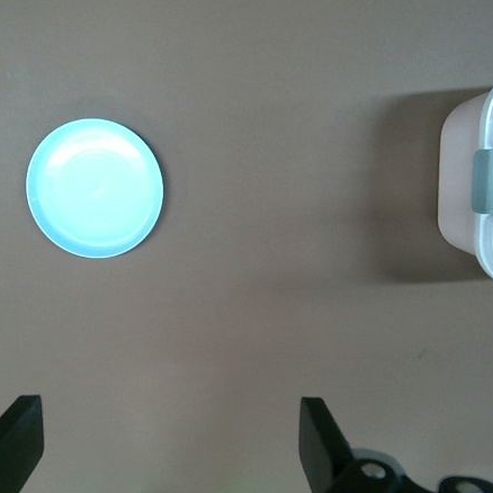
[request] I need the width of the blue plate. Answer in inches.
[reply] 7.2 in
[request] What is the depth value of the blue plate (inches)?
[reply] 23.3 in
